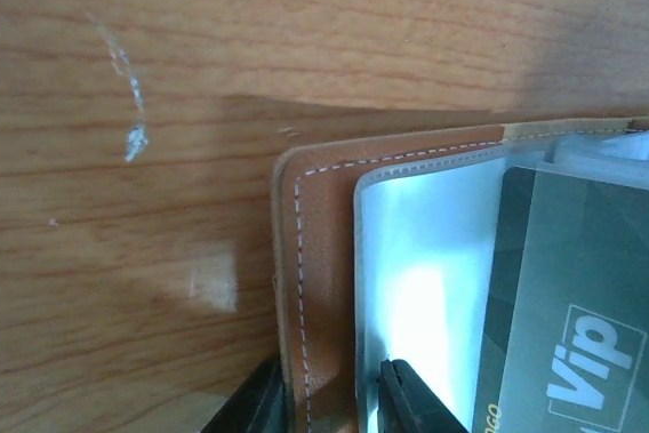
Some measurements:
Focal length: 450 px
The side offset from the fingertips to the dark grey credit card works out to 6 centimeters right.
